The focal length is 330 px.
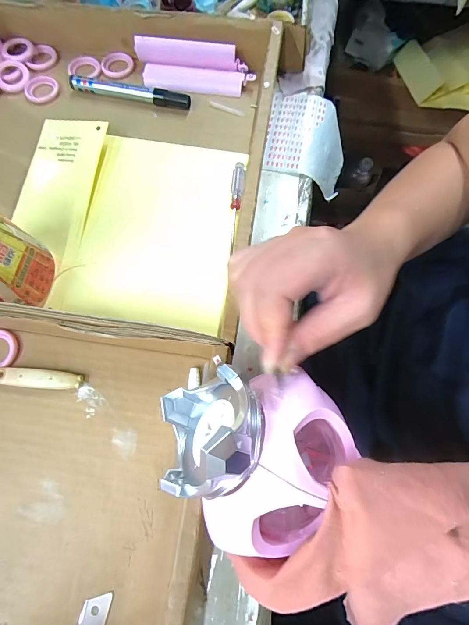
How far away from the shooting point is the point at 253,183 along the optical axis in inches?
10.98

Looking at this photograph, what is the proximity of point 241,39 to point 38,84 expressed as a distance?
0.763 ft

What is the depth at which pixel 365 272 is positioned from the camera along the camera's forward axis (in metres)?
0.180

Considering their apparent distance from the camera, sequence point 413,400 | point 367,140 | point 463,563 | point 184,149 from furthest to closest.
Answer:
point 367,140, point 184,149, point 413,400, point 463,563

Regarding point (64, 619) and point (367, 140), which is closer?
point (64, 619)

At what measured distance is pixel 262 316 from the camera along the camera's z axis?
16.8cm

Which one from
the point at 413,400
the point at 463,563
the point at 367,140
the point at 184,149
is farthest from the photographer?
the point at 367,140

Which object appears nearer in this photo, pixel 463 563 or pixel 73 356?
pixel 463 563

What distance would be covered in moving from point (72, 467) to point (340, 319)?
237mm

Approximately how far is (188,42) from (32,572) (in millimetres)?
504

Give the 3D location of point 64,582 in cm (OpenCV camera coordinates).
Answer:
(-12.5, 19.7, 24.1)

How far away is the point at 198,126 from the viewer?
1.209ft

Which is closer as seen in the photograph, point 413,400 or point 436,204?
point 436,204

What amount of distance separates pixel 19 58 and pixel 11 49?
1.39 inches

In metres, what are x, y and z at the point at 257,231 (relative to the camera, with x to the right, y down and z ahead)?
(0.023, -0.082, 0.333)

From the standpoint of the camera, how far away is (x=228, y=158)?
343 millimetres

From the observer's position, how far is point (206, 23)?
1.135 ft

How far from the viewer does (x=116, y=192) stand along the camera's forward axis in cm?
33.0

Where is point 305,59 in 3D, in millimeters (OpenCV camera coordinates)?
(81, -290, 378)

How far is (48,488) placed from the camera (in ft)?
0.844

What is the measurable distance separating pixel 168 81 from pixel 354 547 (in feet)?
1.500

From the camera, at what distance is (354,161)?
2.784 ft

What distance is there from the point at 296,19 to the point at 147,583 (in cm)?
59.7
